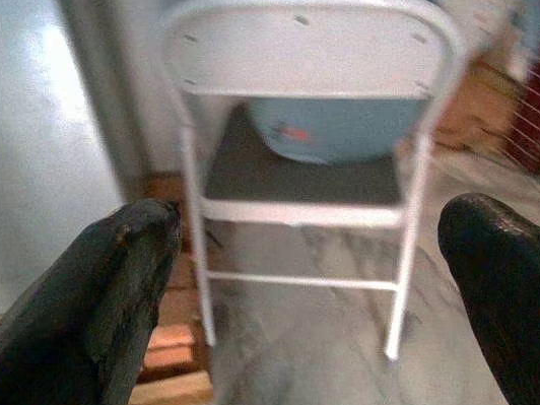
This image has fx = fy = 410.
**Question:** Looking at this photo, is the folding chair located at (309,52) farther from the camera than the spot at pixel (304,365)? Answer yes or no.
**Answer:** no

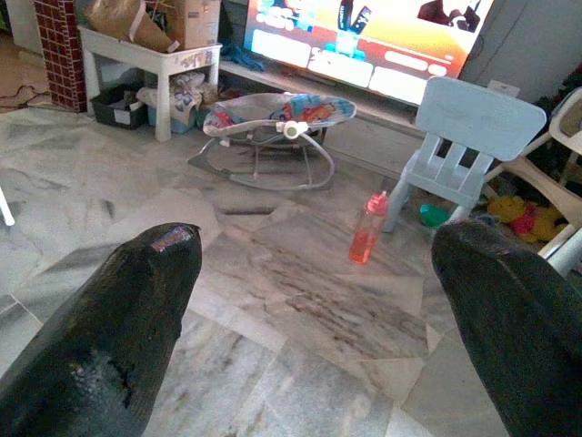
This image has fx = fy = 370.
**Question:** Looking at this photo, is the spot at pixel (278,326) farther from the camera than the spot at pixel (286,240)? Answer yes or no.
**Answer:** no

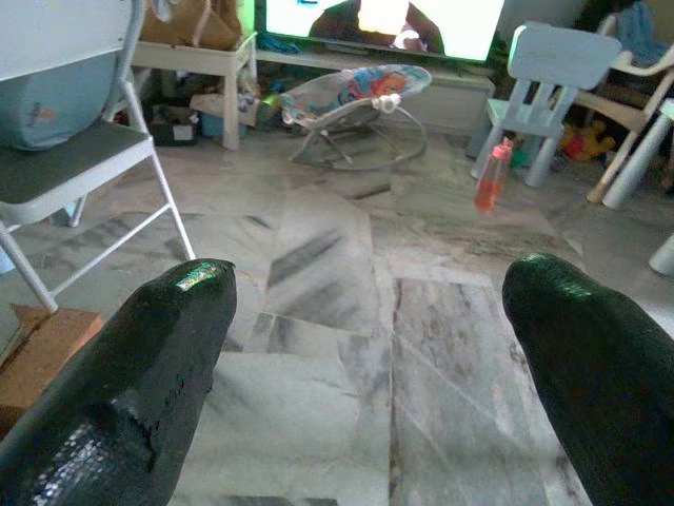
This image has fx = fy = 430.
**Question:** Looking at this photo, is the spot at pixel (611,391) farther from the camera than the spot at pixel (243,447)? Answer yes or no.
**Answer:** no

